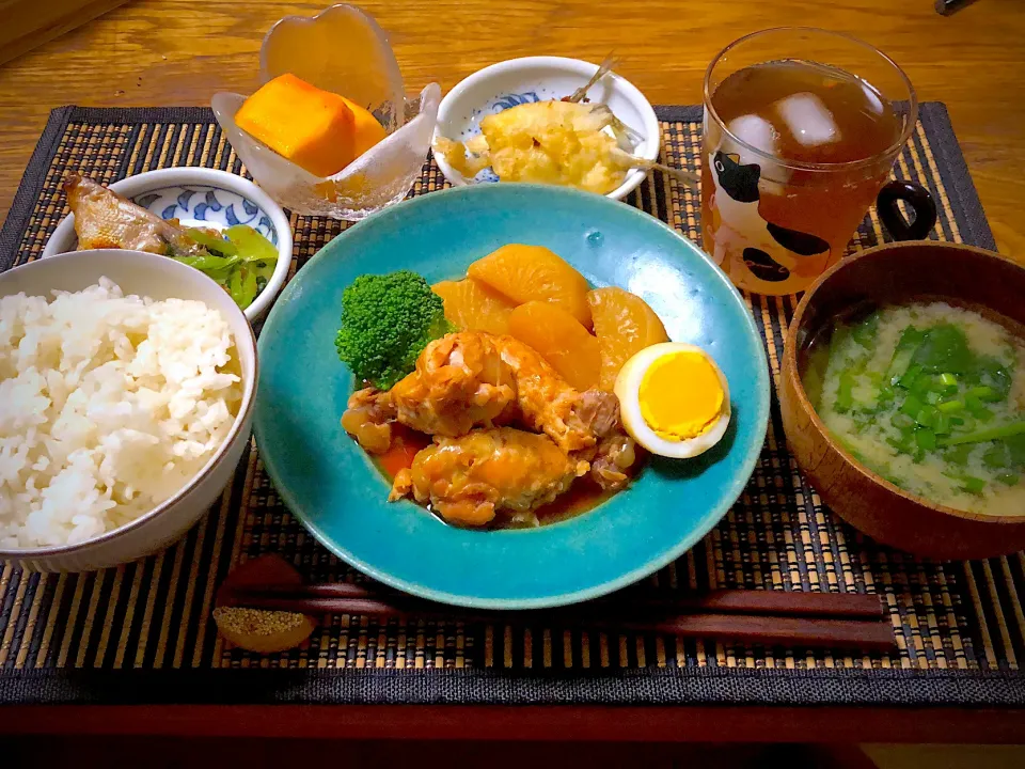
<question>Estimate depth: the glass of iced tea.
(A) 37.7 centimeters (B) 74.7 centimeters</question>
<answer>A</answer>
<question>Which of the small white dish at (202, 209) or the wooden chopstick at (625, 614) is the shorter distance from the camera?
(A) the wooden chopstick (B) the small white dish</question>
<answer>A</answer>
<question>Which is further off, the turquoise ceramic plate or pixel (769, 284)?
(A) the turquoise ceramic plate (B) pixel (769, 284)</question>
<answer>B</answer>
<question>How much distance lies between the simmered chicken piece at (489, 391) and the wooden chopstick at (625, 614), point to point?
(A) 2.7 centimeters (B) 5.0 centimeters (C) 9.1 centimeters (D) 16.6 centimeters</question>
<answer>C</answer>
